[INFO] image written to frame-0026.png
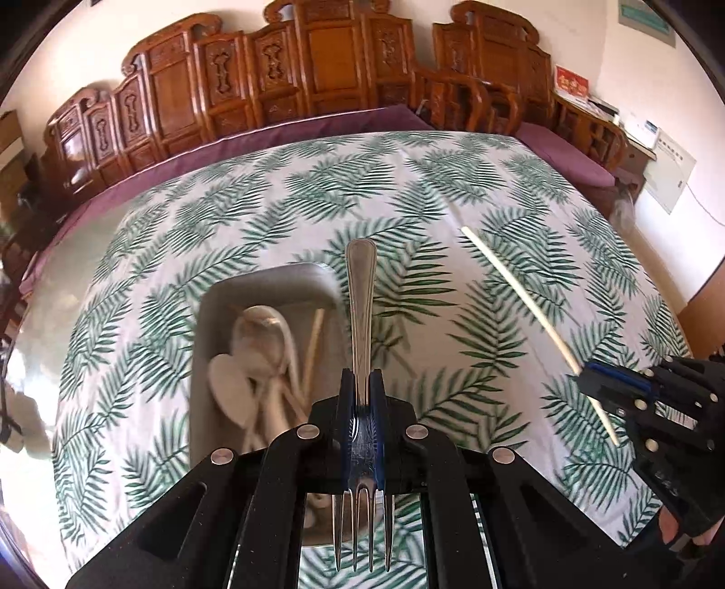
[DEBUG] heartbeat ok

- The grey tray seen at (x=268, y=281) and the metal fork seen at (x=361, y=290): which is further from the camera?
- The grey tray
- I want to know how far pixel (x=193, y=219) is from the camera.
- 367 mm
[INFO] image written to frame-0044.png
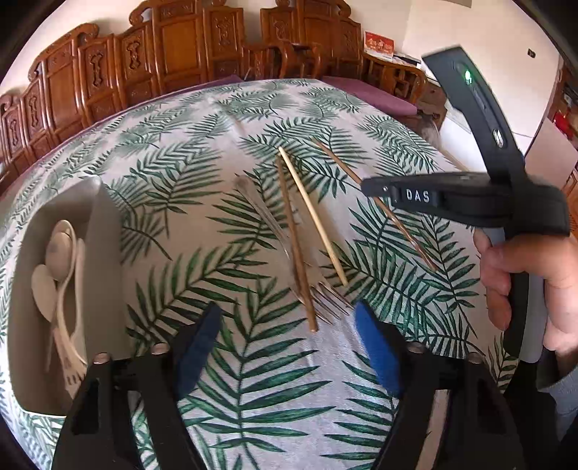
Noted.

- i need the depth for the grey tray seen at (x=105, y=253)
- 128 mm
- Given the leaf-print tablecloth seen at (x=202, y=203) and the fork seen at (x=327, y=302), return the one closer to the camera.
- The fork
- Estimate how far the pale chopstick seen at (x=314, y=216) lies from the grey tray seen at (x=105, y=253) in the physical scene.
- 180 mm
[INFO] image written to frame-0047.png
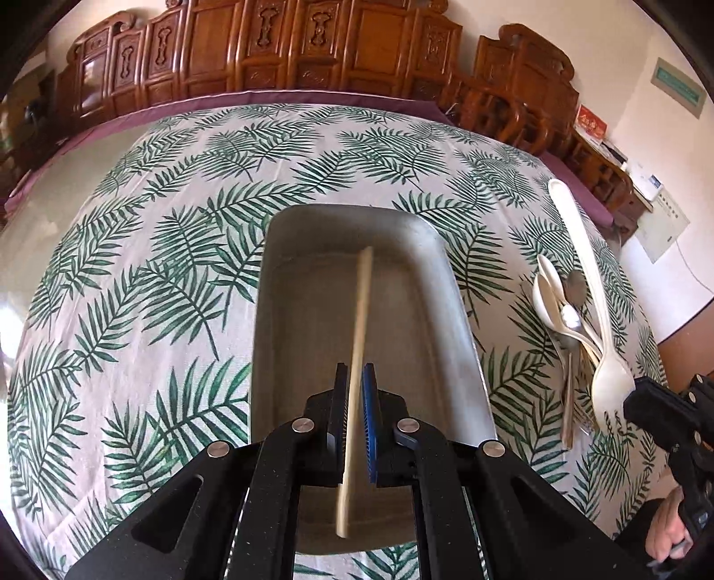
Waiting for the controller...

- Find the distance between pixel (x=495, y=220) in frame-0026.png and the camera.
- 338 mm
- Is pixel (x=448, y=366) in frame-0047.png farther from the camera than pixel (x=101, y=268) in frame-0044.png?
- Yes
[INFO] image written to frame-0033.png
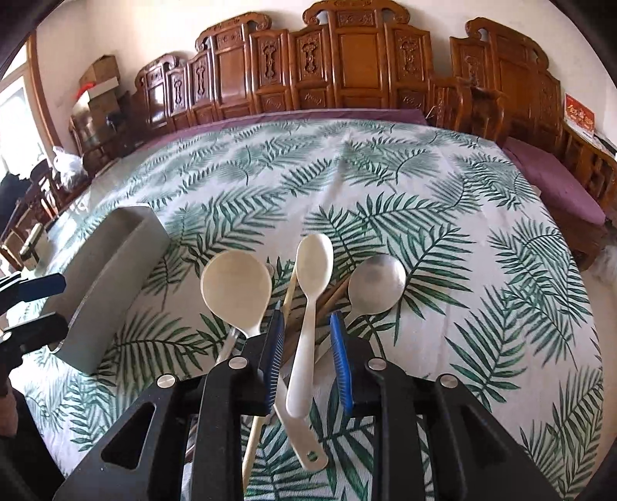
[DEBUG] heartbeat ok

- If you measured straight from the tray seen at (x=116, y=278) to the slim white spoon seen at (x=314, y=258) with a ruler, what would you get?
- 198 mm
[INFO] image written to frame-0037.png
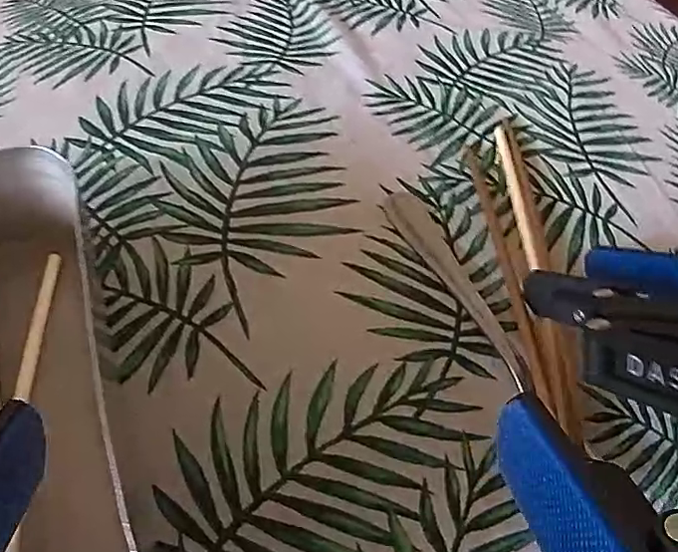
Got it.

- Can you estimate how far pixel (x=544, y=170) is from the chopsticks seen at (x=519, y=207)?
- 44 mm
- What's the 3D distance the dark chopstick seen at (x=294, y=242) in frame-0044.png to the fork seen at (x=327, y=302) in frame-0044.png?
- 56 mm
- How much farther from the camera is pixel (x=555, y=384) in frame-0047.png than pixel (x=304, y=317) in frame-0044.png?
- 54 mm
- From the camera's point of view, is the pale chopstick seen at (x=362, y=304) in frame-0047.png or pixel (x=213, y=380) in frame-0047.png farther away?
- The pale chopstick seen at (x=362, y=304) in frame-0047.png
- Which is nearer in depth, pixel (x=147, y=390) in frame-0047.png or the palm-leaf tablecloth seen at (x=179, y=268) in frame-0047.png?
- Pixel (x=147, y=390) in frame-0047.png
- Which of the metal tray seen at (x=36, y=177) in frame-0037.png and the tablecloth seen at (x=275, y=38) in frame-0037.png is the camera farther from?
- The tablecloth
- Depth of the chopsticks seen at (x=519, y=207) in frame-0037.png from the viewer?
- 278 mm
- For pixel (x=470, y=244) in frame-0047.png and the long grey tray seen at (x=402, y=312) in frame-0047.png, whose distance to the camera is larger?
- Pixel (x=470, y=244) in frame-0047.png
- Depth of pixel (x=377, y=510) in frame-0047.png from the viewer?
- 132 mm
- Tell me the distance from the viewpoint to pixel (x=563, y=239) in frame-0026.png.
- 319 mm
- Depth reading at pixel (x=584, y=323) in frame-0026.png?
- 242 mm
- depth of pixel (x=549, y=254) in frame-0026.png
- 302 mm
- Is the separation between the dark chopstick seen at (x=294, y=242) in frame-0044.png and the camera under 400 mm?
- Yes
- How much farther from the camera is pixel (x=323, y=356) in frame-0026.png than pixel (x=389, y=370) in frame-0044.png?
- 163 mm
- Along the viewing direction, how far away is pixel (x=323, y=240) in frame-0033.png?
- 205 mm
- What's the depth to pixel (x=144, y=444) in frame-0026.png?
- 182 mm
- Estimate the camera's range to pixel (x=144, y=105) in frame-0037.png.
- 310 mm
